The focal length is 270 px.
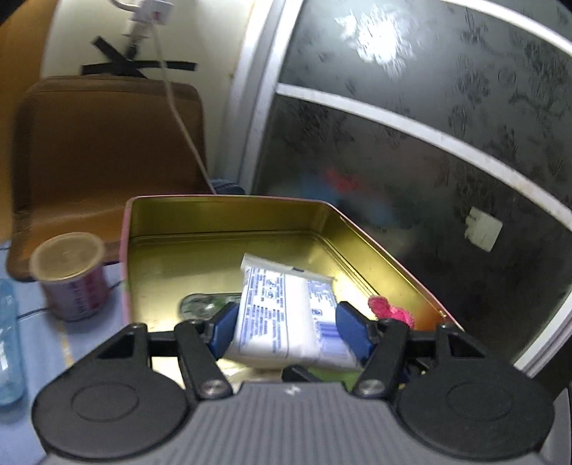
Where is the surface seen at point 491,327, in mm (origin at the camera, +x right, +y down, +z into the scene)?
(333, 138, 340)

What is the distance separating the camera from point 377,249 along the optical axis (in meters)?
0.338

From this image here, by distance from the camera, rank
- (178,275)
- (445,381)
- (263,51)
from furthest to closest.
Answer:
(263,51) → (178,275) → (445,381)

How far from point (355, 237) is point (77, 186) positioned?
435 millimetres

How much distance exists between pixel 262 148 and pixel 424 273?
406 millimetres

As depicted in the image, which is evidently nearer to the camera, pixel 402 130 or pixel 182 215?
pixel 182 215

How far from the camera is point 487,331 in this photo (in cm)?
34.6

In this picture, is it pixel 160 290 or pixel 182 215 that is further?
pixel 182 215

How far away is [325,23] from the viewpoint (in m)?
0.378

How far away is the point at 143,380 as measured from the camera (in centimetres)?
5.6

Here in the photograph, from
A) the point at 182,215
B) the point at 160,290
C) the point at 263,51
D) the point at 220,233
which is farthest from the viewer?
the point at 263,51

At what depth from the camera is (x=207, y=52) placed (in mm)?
406

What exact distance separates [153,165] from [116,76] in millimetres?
180

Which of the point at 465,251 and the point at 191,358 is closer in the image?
the point at 191,358

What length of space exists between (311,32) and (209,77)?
8.80 inches

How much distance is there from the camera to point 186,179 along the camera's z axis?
448mm

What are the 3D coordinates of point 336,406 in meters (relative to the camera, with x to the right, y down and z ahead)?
(0.010, 0.036, 0.052)

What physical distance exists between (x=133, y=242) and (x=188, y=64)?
358 millimetres

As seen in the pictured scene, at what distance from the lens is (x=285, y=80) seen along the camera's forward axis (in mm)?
466

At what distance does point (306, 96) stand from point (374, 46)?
16.5 centimetres

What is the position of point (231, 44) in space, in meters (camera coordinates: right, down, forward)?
(-0.129, -0.417, 0.428)

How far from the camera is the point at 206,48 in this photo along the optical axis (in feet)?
1.305

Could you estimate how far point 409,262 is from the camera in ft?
1.372
